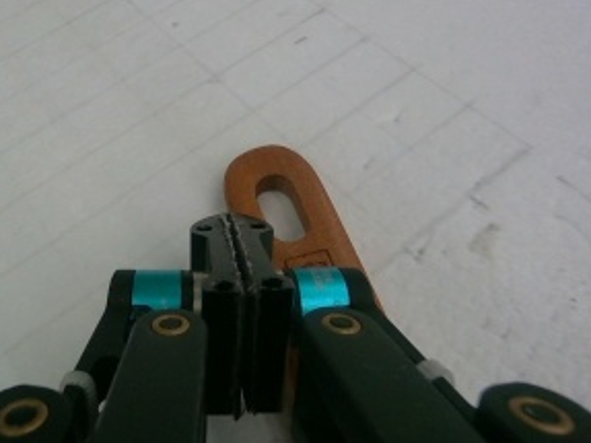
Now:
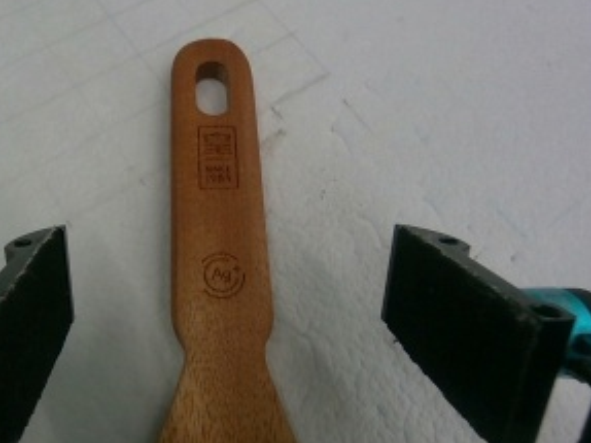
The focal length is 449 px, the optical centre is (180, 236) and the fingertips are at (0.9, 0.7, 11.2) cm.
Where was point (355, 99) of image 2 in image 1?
[573, 175]
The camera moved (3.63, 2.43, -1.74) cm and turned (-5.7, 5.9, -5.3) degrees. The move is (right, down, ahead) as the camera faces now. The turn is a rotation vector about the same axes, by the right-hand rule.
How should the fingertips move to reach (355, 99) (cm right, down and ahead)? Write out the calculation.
In image 1: (573, 175)
Lens distortion: small
With the camera's turn undone = (573, 175) rotated by (5.7, -5.9, 5.3) degrees = (508, 168)
Disparity in x = 508 - 355 = 153 px
Pixels from centre = 508 - 180 = 328 px
Depth = (focal length · move right - pixels from centre · move ahead) / disparity = (449 · 3.63 - 328 · (-1.74)) / 153 = (1629.87 - (-570.72)) / 153 = 2200.59 / 153 = 14.4 cm
Right of the camera = (x - centre x) · depth / focal length = (355 - 180) · 14.4 / 449 = 5.6 cm
Down from the camera = (y - centre y) · depth / focal length = (99 - 236) · 14.4 / 449 = -4.4 cm
Offset = (right, down, depth) - fingertips = (5.6, -4.4, 14.4) - (0.9, 0.7, 11.2) = (4.7, -5.1, 3.2) cm
If I closed now, would that point be between the fingertips? no
